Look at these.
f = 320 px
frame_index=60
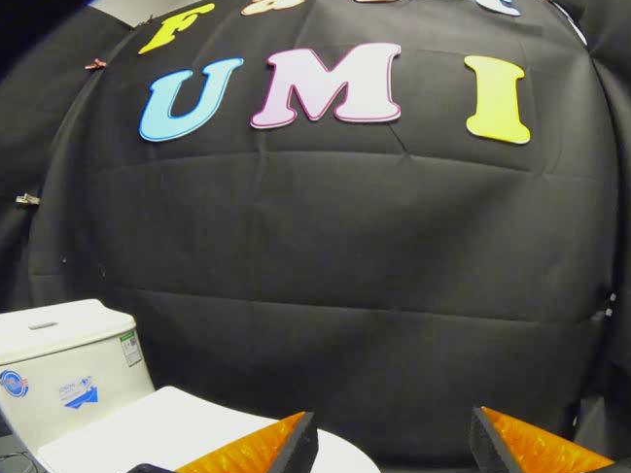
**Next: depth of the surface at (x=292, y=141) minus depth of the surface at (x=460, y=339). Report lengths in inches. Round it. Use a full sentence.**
From the viewpoint, the surface at (x=292, y=141) is farther than the surface at (x=460, y=339) by approximately 5 inches.

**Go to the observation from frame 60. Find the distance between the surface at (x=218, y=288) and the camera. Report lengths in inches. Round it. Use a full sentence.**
The estimated depth of the surface at (x=218, y=288) from the camera is 29 inches.

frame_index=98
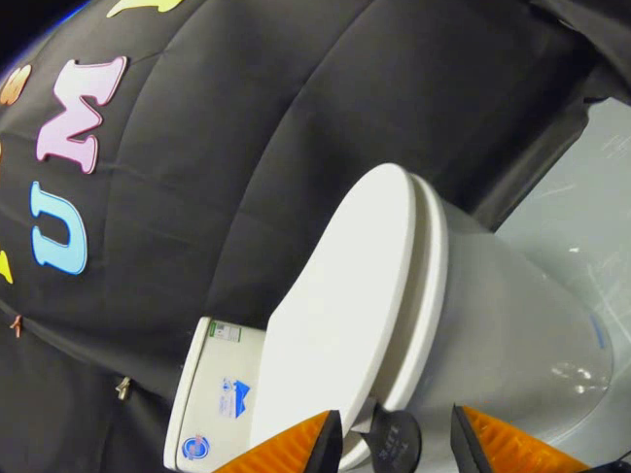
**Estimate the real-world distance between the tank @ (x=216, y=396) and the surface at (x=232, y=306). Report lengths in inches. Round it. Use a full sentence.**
As the crow flies, the tank @ (x=216, y=396) to the surface at (x=232, y=306) is 17 inches.

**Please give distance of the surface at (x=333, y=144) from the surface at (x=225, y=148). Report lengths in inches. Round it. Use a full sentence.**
As the crow flies, the surface at (x=333, y=144) to the surface at (x=225, y=148) is 9 inches.

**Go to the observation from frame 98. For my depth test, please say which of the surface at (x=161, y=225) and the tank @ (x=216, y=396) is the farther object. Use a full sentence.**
Of the surface at (x=161, y=225) and the tank @ (x=216, y=396), the more distant from the viewpoint is the surface at (x=161, y=225).

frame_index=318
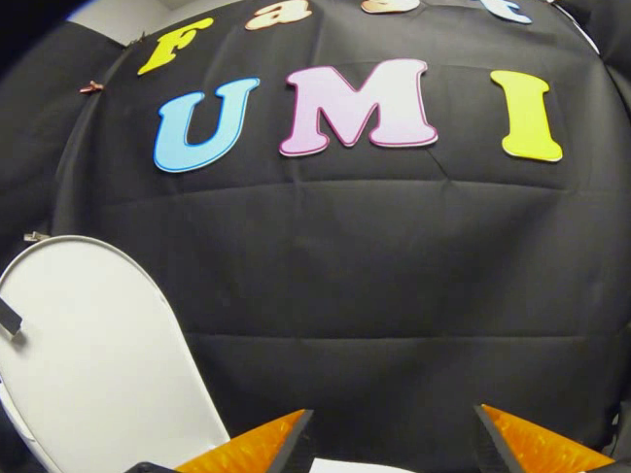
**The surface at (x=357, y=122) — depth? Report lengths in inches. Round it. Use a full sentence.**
The surface at (x=357, y=122) sits 28 inches from the camera.

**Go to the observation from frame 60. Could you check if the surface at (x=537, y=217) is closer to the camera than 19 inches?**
no

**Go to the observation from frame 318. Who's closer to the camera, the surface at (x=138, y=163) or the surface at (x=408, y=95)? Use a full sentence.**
Weighing the surface at (x=138, y=163) against the surface at (x=408, y=95) for camera distance, the nearer is the surface at (x=408, y=95).

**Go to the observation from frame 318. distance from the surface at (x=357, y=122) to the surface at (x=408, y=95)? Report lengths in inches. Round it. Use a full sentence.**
The surface at (x=357, y=122) and the surface at (x=408, y=95) are 6 inches apart.

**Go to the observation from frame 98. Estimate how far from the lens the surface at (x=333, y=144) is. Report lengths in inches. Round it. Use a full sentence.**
Relative to the camera, the surface at (x=333, y=144) sits at a depth of 26 inches.

